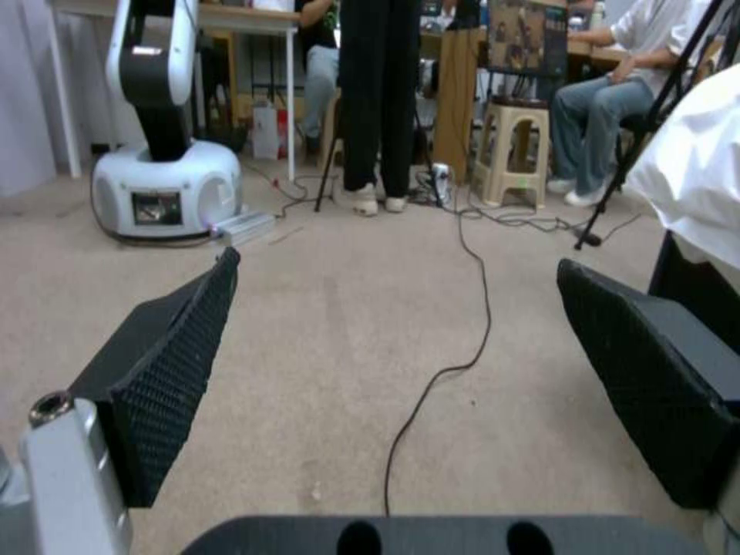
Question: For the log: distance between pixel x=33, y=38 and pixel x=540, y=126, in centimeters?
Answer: Around 276.8 centimeters.

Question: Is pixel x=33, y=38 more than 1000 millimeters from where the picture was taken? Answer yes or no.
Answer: yes

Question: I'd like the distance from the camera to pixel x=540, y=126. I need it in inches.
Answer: About 83.6 inches.

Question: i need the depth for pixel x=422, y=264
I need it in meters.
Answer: Pixel x=422, y=264 sits about 1.499 meters away.

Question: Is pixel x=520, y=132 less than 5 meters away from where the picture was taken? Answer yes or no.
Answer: yes

